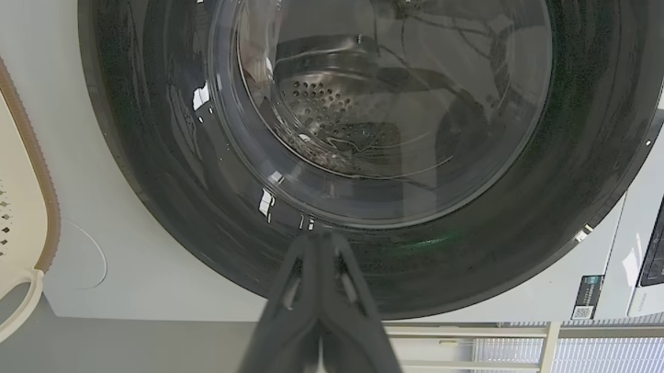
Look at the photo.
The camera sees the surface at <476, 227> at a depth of 0.403 meters.
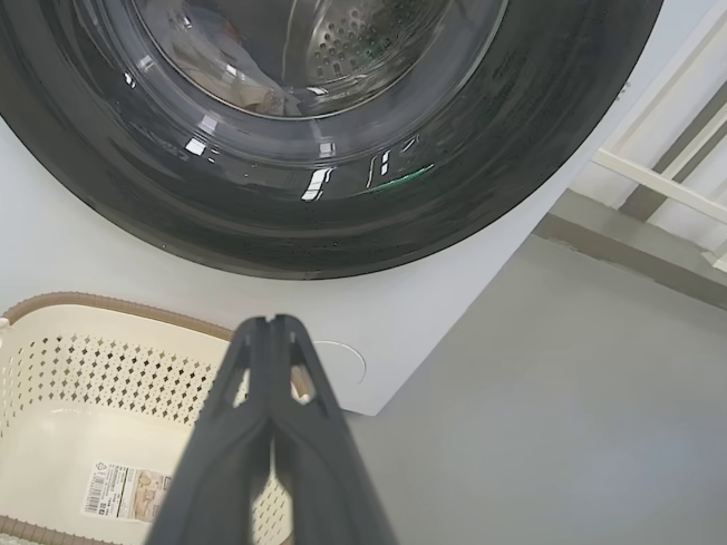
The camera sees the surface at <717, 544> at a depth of 0.851 meters.
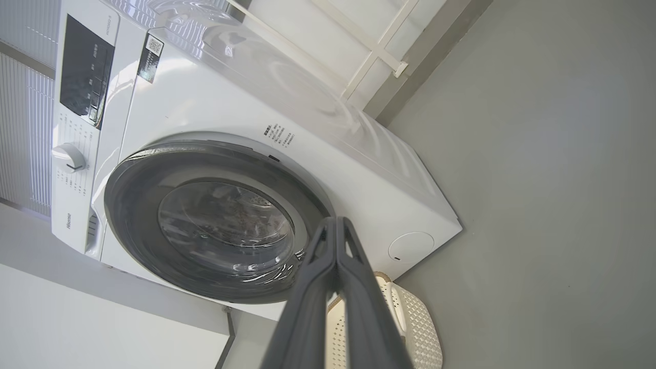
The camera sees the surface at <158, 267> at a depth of 0.514 meters.
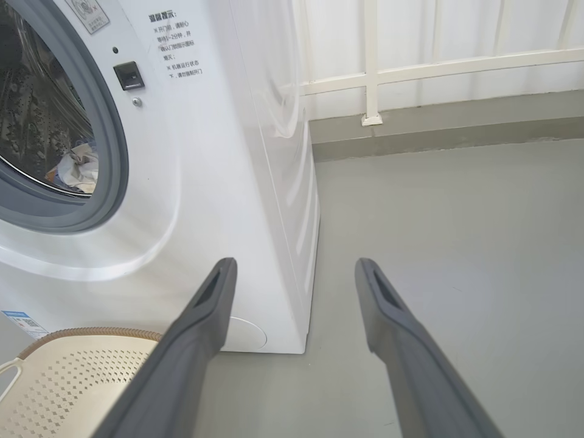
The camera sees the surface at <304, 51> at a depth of 0.940 meters.
